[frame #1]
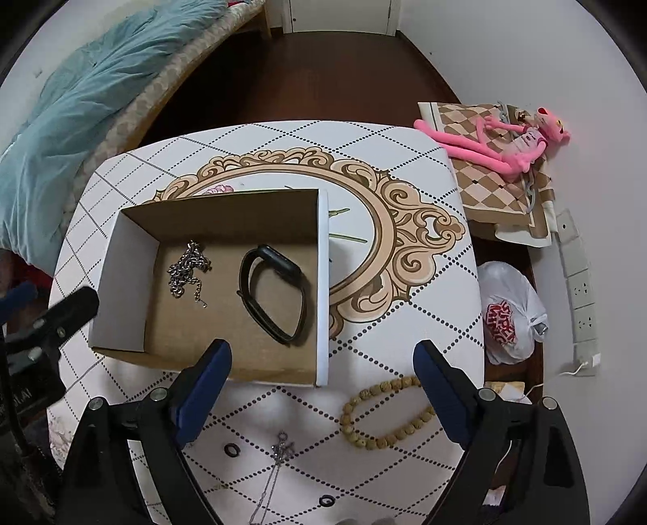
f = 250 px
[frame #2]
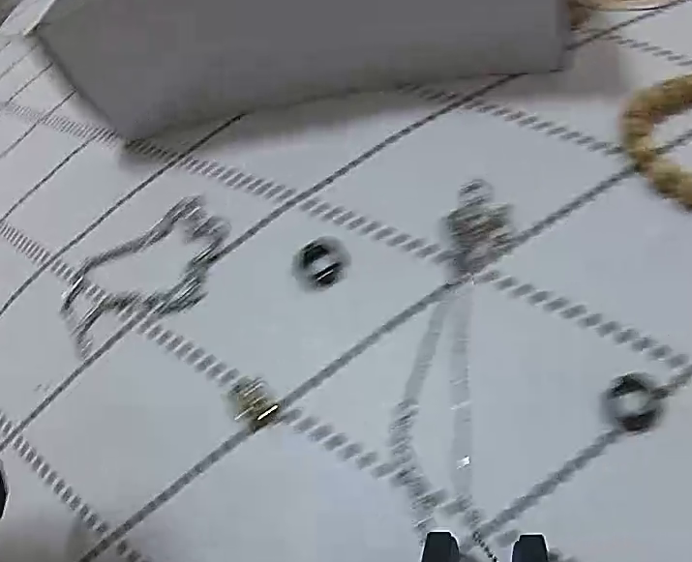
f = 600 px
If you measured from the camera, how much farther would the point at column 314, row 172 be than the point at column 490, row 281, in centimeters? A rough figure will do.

4 centimetres

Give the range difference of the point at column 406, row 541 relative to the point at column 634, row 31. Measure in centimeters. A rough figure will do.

-7 centimetres

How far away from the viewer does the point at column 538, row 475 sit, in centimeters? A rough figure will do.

12 centimetres

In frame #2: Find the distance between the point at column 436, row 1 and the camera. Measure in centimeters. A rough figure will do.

17 centimetres

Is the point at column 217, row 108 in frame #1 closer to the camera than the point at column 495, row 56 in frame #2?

No

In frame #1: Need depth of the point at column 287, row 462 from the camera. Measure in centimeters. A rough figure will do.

16 centimetres

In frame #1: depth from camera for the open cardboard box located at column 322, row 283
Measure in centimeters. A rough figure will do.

13 centimetres

